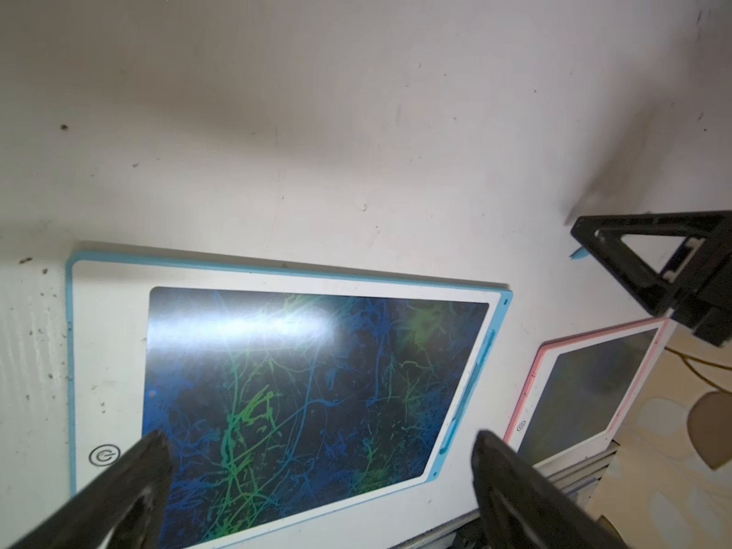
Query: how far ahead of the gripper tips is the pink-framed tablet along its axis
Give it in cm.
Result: Approximately 22.1 centimeters.
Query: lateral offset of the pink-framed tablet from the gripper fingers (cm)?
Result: Right by 32.8 centimeters.
